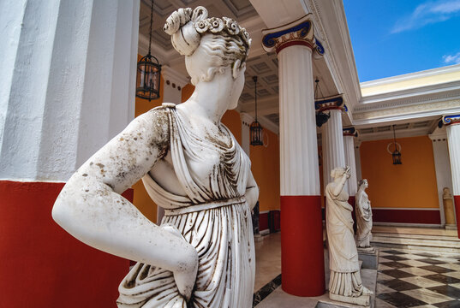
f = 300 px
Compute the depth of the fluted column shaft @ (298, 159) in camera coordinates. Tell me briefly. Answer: About 4.27 m from the camera.
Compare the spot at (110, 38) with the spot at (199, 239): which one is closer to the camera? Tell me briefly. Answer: The spot at (199, 239) is the nearer one.
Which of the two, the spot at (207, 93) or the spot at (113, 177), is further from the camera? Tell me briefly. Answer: The spot at (207, 93) is the farther one.
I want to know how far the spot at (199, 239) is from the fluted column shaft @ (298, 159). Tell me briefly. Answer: Looks like 3.02 m.
